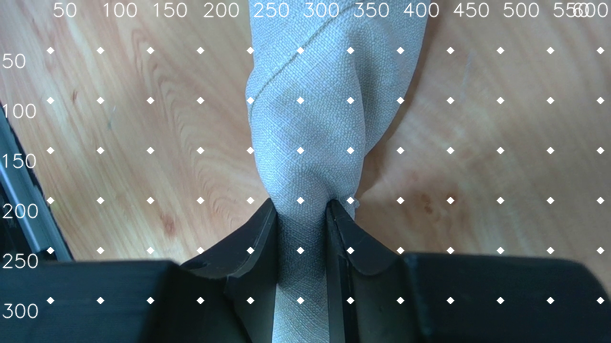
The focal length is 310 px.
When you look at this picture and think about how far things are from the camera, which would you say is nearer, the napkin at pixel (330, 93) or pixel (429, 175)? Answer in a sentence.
The napkin at pixel (330, 93) is the nearer one.
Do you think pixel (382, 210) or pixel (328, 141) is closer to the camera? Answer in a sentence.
Pixel (328, 141) is closest.
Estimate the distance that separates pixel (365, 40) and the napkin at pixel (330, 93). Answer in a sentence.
It's about 0.023 m.
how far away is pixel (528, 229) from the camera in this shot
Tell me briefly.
About 0.130 m.
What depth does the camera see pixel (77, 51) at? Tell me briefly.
0.232 m.
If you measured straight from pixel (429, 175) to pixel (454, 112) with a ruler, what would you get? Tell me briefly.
Roughly 0.030 m.
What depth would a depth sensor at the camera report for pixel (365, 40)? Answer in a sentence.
I'd estimate 0.112 m.
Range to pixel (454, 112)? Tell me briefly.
Maybe 0.136 m.
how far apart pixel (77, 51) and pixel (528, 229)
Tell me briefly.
About 0.309 m.
